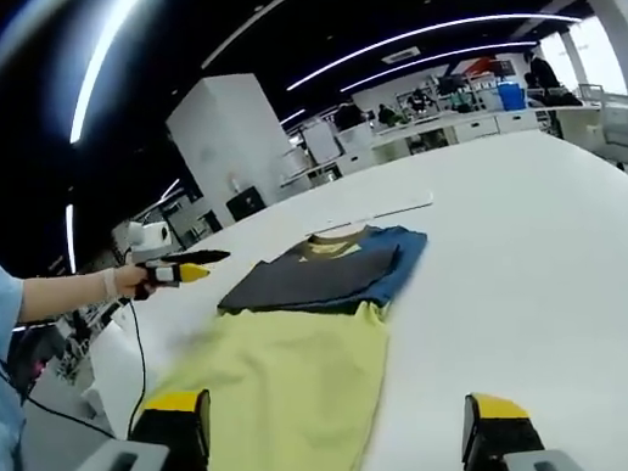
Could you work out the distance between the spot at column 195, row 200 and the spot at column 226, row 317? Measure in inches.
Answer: Approx. 141.4 inches
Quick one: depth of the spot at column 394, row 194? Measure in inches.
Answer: Approx. 22.6 inches
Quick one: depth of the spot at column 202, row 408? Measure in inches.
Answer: Approx. 3.2 inches
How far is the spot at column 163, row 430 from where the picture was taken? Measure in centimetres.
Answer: Approx. 5.8 centimetres
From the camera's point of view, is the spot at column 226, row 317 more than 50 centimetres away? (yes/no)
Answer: No
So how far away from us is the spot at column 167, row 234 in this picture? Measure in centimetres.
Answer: Approx. 42.9 centimetres
